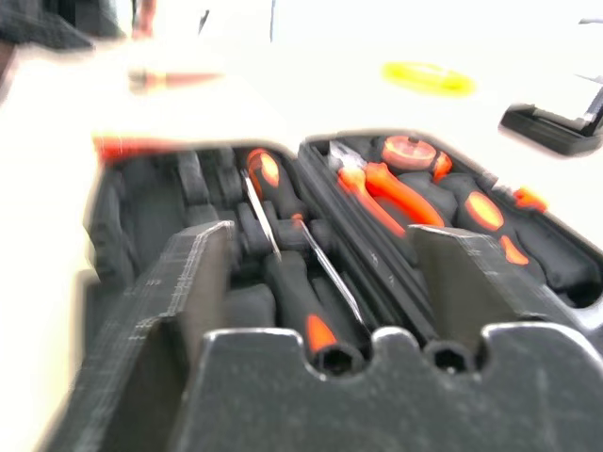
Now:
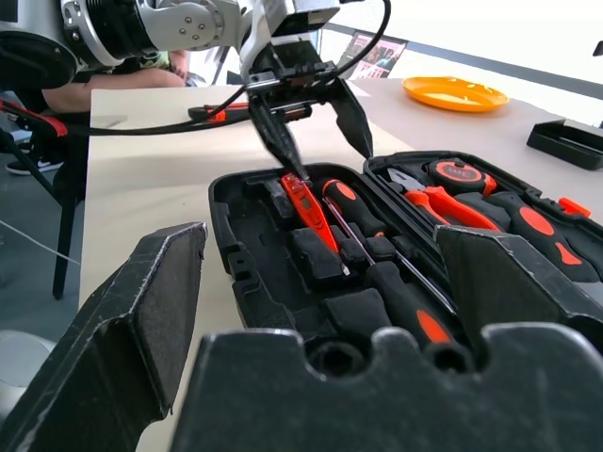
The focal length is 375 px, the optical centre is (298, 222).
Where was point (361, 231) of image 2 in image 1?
[276, 211]
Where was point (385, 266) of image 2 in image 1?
[289, 256]
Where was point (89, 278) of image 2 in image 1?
out of view
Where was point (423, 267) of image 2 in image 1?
[339, 260]
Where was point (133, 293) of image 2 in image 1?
on the gripper
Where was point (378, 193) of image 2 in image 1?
[307, 168]
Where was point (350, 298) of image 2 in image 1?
[230, 297]
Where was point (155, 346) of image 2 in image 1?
on the gripper
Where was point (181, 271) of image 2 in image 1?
on the gripper
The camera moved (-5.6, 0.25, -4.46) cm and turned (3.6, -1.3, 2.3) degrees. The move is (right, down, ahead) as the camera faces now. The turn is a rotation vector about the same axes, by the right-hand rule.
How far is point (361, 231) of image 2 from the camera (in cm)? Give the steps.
Match in image 1: (276, 211)
Lens distortion: small
With the camera's turn undone = (276, 211) rotated by (-3.6, 1.3, -2.3) degrees = (285, 235)
Disparity in x = 285 - 361 = -76 px
Pixels from centre = 285 - 298 = -13 px
Depth = (focal length × move right - pixels from centre × move ahead) / disparity = (375 × (-5.6) - (-13) × (-4.46)) / (-76) = (-2100 - 57.98) / (-76) = -2157.98 / (-76) = 28.4 cm
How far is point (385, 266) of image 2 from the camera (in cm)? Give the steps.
Match in image 1: (289, 256)
Lens distortion: small
With the camera's turn undone = (289, 256) rotated by (-3.6, 1.3, -2.3) degrees = (299, 280)
Disparity in x = 299 - 385 = -86 px
Pixels from centre = 299 - 298 = 1 px
Depth = (focal length × move right - pixels from centre × move ahead) / disparity = (375 × (-5.6) - 1 × (-4.46)) / (-86) = (-2100 - (-4.46)) / (-86) = -2095.54 / (-86) = 24.4 cm
